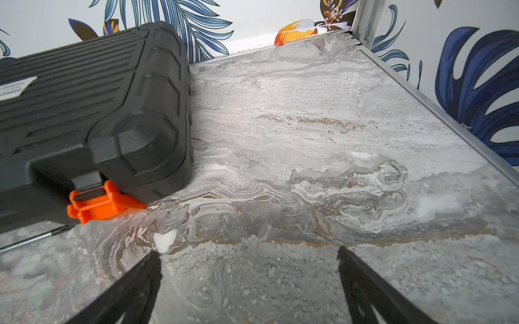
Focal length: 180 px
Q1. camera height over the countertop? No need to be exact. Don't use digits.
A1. Sixteen centimetres.

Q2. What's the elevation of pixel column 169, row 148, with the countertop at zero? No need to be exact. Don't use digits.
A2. Six centimetres.

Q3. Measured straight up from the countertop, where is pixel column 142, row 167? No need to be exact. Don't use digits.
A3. Six centimetres.

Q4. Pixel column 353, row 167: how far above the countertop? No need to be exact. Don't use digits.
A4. Zero centimetres.

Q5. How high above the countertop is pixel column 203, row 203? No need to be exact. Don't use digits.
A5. Zero centimetres.

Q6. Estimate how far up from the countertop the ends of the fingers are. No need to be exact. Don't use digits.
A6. Five centimetres.

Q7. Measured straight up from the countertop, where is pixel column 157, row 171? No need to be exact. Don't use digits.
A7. Five centimetres.

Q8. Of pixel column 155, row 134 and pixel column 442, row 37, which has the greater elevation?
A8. Pixel column 155, row 134.

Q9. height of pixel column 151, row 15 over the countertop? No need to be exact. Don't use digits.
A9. Seven centimetres.

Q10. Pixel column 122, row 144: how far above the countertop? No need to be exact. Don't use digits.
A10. Seven centimetres.

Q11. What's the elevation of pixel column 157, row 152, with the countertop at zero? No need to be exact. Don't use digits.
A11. Six centimetres.

